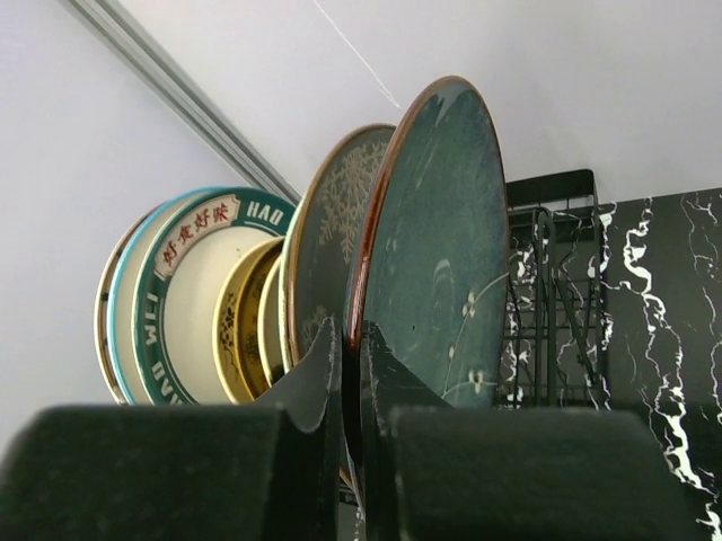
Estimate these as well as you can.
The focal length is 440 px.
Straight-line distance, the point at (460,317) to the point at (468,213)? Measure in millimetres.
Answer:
Close to 53 mm.
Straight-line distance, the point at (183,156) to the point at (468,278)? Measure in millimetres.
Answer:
Close to 438 mm.
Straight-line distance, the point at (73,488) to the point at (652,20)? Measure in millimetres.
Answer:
Close to 480 mm.
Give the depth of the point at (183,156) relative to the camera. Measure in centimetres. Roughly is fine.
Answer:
About 54 cm from the camera.
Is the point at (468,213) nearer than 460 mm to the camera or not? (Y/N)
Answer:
Y
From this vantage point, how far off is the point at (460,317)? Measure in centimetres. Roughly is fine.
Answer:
It's roughly 23 cm from the lens.
